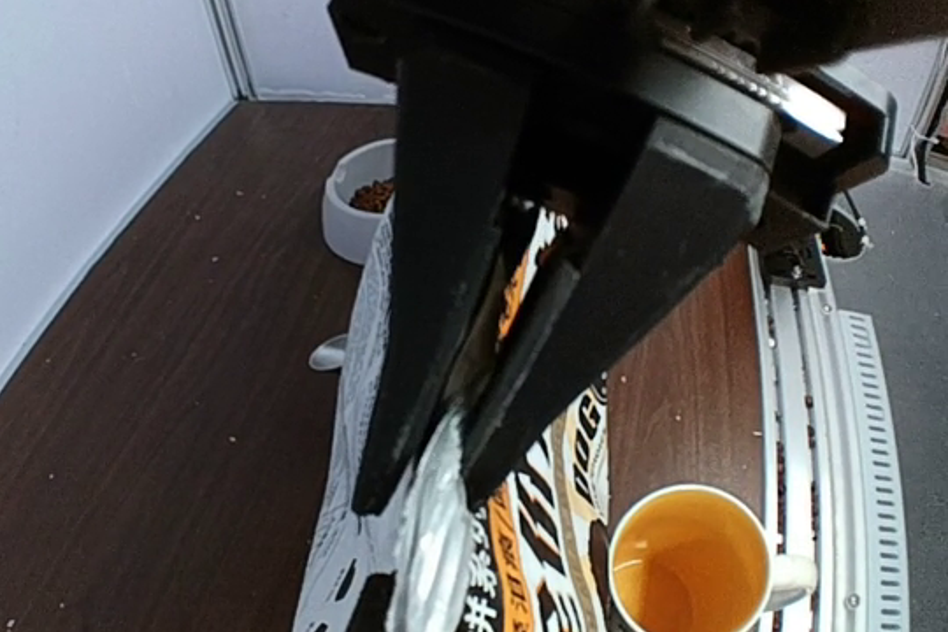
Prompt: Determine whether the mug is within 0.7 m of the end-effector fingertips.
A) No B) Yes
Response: B

